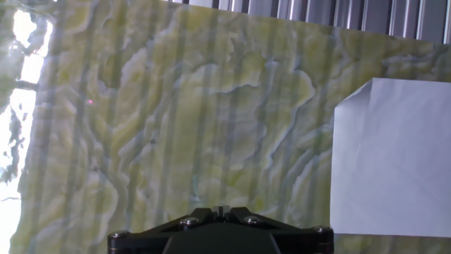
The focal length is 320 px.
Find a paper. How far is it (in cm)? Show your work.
Pixel: (391, 162)
Endpoints: (389, 234), (394, 79)
Size in pixels = √((394 − 389)² + (234 − 79)²) = 155 px
Actual size ≈ 21.1 cm
Depth = focal length × actual size / size in pixels = 320 × 21.1 / 155 = 43.6 cm
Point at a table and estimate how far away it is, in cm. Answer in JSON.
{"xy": [176, 121], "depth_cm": 42.4}
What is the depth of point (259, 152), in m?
0.43
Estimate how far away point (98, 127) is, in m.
0.42
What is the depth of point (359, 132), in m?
0.43
